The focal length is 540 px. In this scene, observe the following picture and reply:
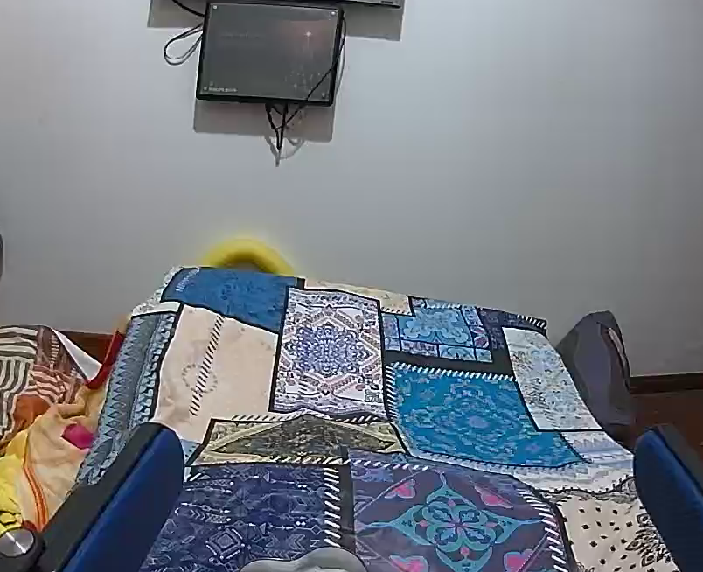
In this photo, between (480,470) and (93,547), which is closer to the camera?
(93,547)

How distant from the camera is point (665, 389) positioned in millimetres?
1937

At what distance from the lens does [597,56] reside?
1524mm

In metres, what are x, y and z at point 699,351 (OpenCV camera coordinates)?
(1.458, 0.285, 1.918)

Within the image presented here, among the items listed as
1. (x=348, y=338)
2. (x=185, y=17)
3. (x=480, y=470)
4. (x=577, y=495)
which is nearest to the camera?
(x=577, y=495)

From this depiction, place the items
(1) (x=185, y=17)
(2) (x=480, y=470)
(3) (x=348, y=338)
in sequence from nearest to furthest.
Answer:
1. (2) (x=480, y=470)
2. (3) (x=348, y=338)
3. (1) (x=185, y=17)

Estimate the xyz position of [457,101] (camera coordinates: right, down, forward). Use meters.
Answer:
(0.315, -0.562, 1.543)

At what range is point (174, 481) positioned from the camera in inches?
4.29

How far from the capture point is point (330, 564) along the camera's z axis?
1.221 feet

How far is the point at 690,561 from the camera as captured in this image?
0.252ft

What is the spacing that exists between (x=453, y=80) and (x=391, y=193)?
0.399 m

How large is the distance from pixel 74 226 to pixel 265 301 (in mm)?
987

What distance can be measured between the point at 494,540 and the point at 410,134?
1.331 metres

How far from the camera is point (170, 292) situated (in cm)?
86.4

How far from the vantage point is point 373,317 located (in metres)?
0.948

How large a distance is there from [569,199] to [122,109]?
1.456 m

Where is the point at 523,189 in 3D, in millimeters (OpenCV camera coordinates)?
(547, -311, 1643)

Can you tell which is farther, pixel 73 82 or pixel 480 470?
pixel 73 82

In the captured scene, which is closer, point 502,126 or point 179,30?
point 179,30

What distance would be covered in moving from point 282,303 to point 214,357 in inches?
7.63

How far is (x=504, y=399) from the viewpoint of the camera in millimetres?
824

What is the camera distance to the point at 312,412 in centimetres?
71.3

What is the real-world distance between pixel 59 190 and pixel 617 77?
1863mm
